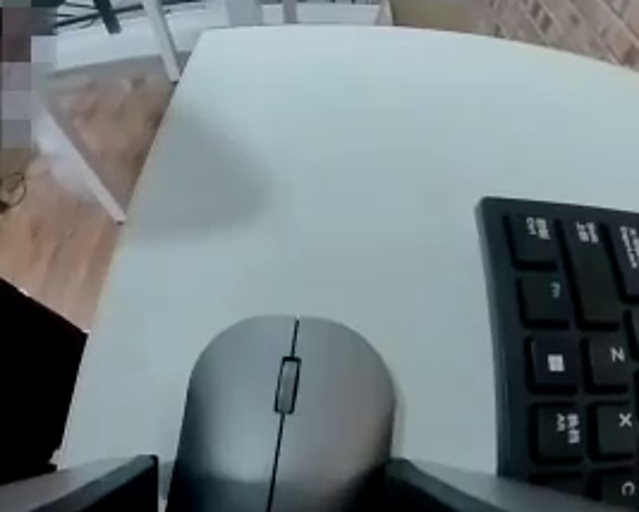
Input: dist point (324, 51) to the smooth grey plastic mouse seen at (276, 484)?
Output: 21.3 centimeters
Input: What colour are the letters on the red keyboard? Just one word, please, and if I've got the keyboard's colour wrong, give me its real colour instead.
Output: Black
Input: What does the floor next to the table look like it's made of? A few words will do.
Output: Wood or wood-look planks
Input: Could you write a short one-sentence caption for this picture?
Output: A computer mouse sits between gripper jaws on a pale tabletop, with part of a keyboard to the right.
